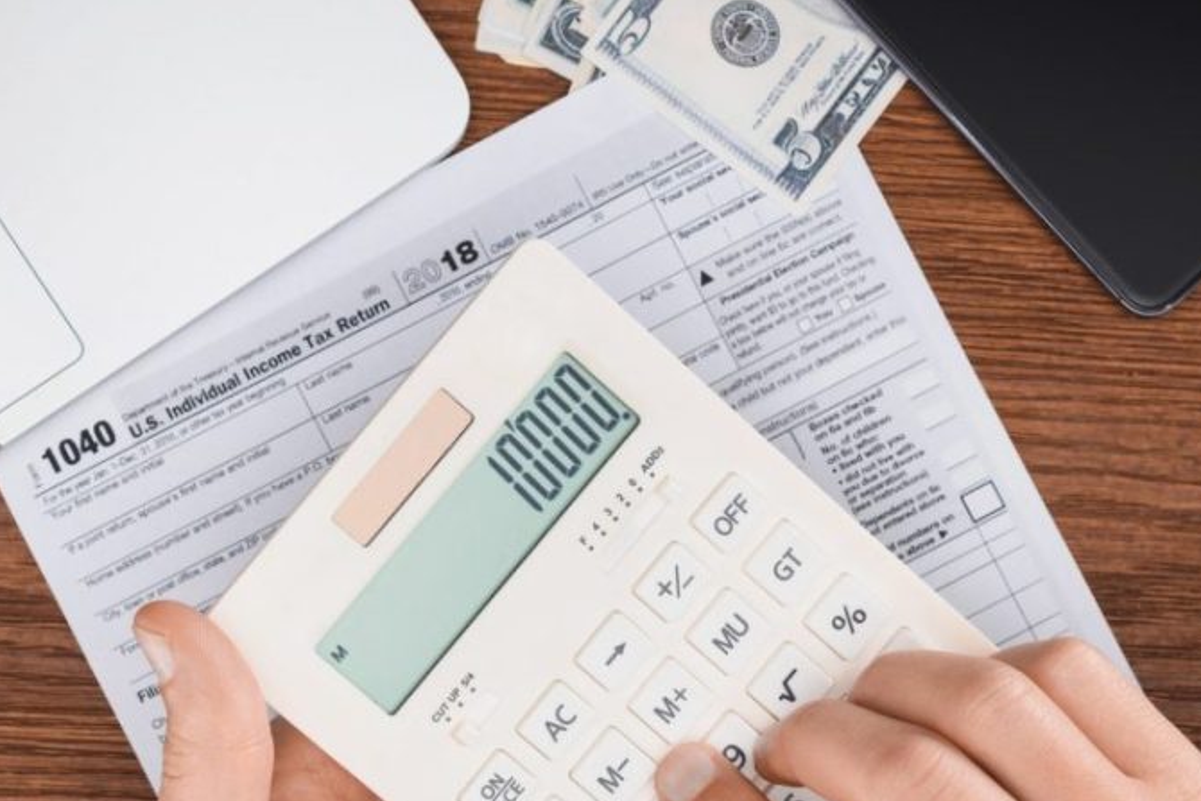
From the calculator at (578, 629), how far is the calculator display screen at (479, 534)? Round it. Straight line: 1 in.
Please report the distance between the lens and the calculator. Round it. It's roughly 20 in from the lens.
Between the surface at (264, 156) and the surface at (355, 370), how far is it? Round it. Looks like 2 in.
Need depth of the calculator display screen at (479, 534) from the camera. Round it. The depth is 20 in.
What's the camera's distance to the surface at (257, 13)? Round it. The depth is 21 in.
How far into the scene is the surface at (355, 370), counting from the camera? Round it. Maybe 22 in.
